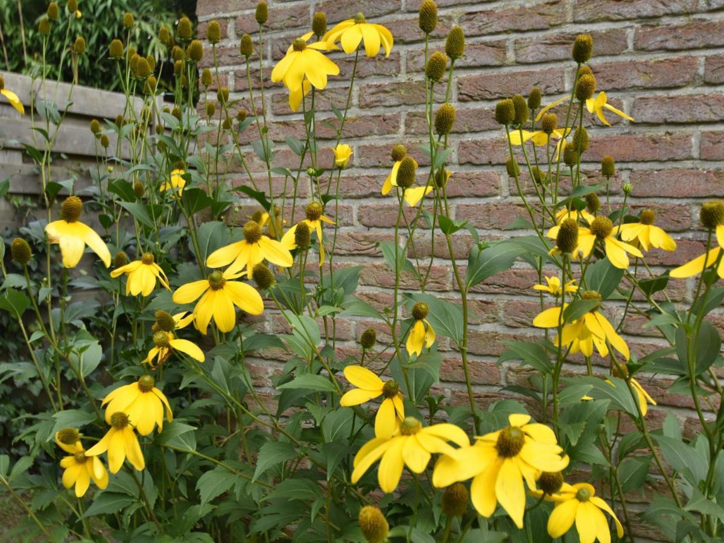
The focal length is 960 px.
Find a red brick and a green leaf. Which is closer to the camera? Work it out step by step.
Red brick: at (565, 46), depth ≈ 167.3 cm
Green leaf: at (310, 383), depth ≈ 120.7 cm
Comparison: 120.7 < 167.3
Closer to the camera: green leaf
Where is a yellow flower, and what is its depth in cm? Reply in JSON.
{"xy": [503, 466], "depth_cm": 91.8}
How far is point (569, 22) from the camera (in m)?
1.67
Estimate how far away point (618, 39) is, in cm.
163.6
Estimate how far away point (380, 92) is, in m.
1.82
